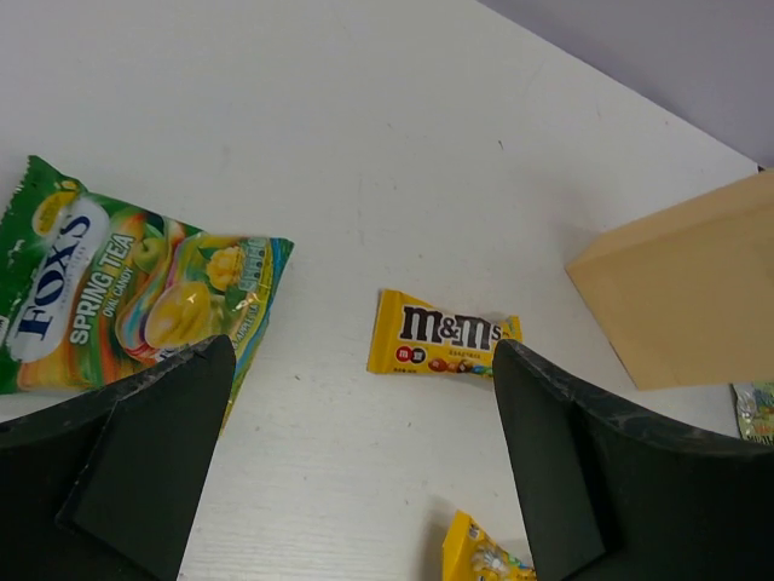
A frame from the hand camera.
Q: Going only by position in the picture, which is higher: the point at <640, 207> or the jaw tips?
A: In the picture, the point at <640, 207> appears higher than the jaw tips.
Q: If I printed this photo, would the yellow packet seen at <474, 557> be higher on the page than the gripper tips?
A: No.
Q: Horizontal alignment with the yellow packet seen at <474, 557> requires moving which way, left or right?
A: Confirmed: right.
